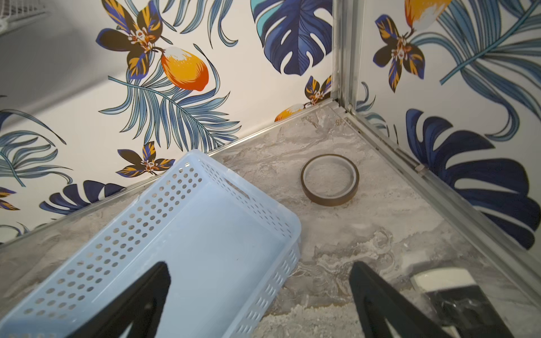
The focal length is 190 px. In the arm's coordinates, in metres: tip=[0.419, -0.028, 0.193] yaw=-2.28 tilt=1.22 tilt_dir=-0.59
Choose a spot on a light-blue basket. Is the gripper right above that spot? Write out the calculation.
Light-blue basket: pixel (201, 222)
Going straight down, the gripper lands at: (308, 318)
Gap right in the image ≈ -0.171 m
Gap up in the image ≈ 0.134 m
Image right, in the arm's axes = (cos(yaw), sin(yaw)) = (cos(-2.28), sin(-2.28)) = (-0.651, -0.759)
Image up, in the arm's axes = (-sin(yaw), cos(yaw)) = (0.759, -0.651)
Move = gap right · image right + gap up · image up = -0.171 · (-0.651, -0.759) + 0.134 · (0.759, -0.651) = (0.213, 0.043) m
Goal = tip + move = (0.419, -0.028) + (0.213, 0.043) = (0.632, 0.015) m
Distance to move = √(0.213² + 0.043²) = 0.217 m
Lined up (within 0.02 m)? 0.217 ≥ 0.02, so no
